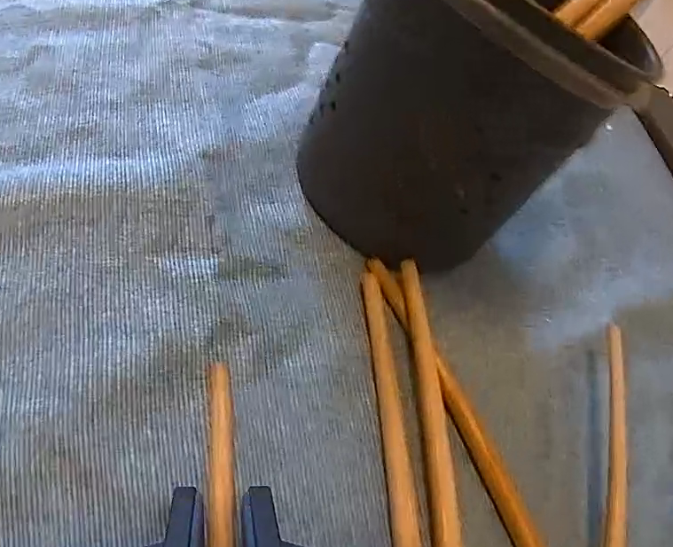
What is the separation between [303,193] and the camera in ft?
0.602

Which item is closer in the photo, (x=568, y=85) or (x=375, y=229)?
(x=568, y=85)

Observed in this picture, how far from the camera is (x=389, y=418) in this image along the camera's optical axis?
0.146 meters

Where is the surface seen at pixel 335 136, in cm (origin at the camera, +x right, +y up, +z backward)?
(0.1, 4.1, -16.1)

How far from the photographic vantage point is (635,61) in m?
0.133

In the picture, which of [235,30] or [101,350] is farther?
[235,30]

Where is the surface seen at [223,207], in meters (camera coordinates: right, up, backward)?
(-0.035, 0.021, -0.169)

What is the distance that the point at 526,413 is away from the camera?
17.0 centimetres

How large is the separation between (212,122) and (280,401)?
0.104 meters

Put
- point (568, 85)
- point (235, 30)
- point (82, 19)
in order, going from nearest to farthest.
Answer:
1. point (568, 85)
2. point (82, 19)
3. point (235, 30)

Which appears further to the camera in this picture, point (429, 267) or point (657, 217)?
point (657, 217)

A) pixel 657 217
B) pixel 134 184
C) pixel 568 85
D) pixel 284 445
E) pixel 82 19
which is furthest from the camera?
pixel 657 217

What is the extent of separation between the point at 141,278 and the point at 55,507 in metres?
0.067

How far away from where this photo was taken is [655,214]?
0.282 m

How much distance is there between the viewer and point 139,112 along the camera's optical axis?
0.181 m

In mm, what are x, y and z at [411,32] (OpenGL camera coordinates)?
(20, 58, -122)

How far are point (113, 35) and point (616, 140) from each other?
291 millimetres

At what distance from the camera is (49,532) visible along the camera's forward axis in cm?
10.2

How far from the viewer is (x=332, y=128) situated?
0.163 meters

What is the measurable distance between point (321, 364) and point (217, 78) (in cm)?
12.3

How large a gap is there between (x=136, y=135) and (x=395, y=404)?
0.121m

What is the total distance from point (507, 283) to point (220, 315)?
109 millimetres

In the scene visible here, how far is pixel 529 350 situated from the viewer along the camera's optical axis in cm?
18.5
